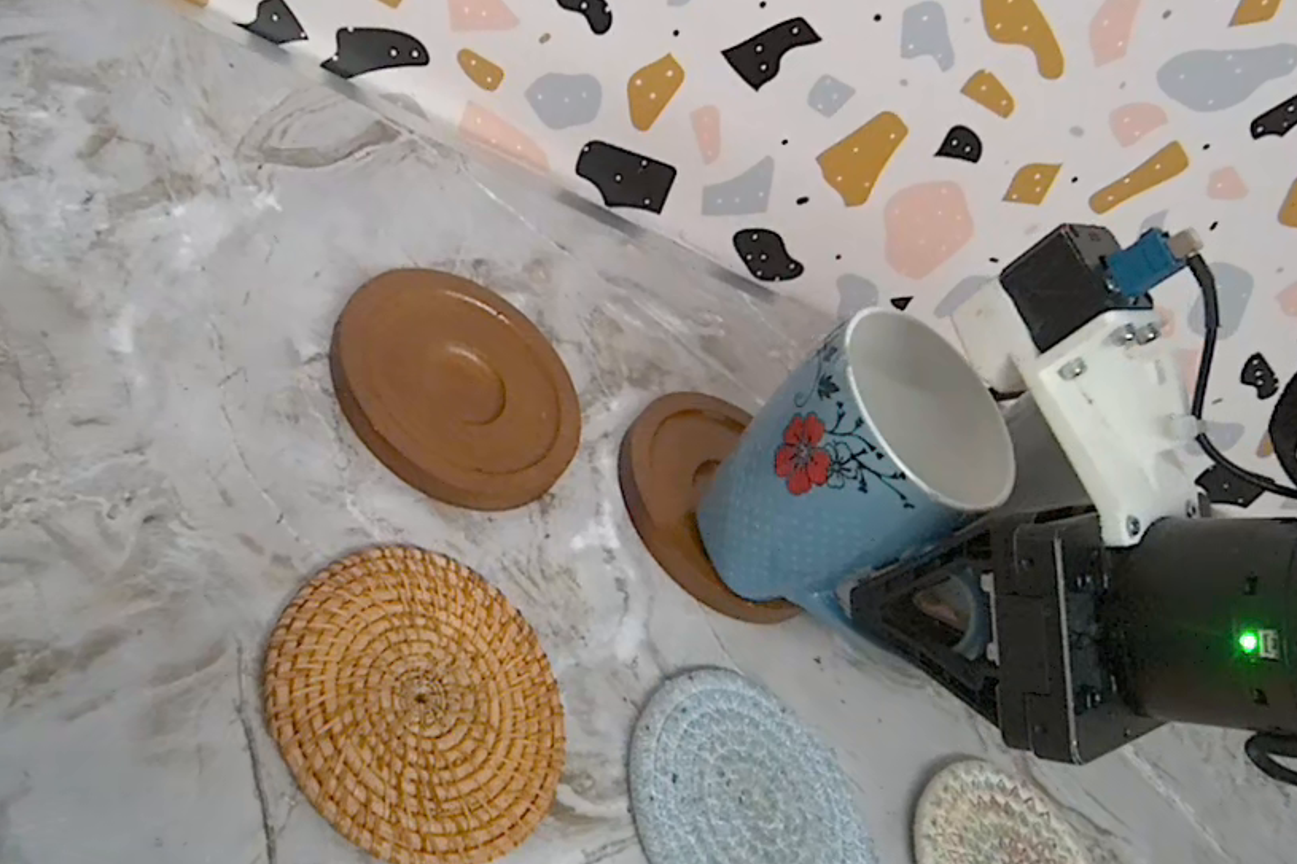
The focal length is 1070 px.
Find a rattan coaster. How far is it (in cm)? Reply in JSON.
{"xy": [403, 672], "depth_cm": 35.9}
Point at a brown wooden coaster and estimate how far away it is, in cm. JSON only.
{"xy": [455, 393], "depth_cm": 43.7}
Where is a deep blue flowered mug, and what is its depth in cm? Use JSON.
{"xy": [869, 459], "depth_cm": 36.8}
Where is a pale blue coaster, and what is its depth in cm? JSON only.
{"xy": [742, 791], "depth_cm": 39.7}
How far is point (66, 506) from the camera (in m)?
0.34
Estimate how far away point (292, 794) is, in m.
0.32
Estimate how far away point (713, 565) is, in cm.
45.4
